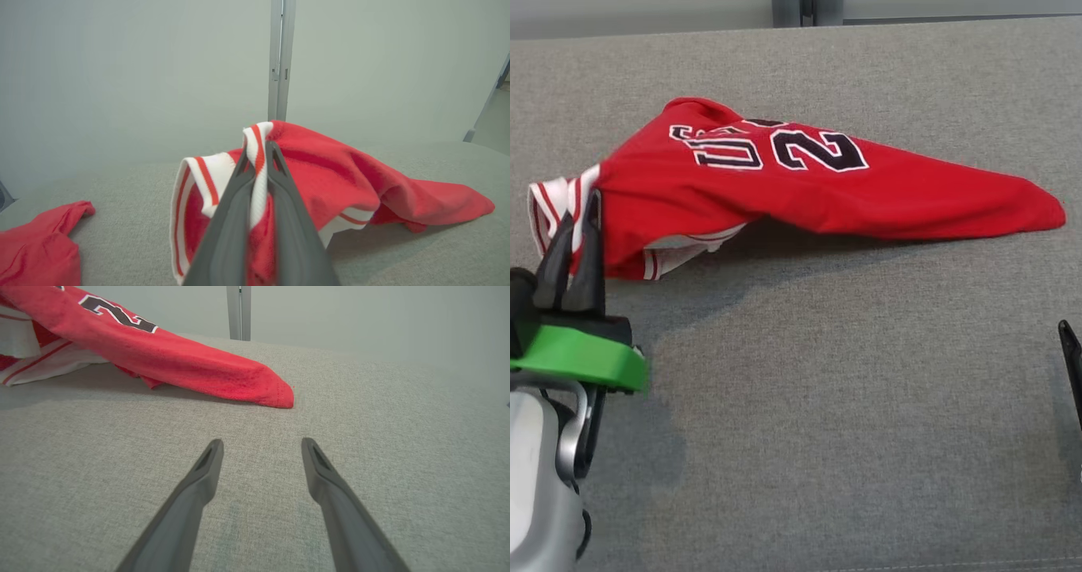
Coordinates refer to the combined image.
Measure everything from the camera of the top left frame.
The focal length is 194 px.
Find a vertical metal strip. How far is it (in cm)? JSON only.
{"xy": [283, 61], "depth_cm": 62.1}
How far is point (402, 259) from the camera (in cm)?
20.5
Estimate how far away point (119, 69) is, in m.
0.547
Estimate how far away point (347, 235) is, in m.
0.231
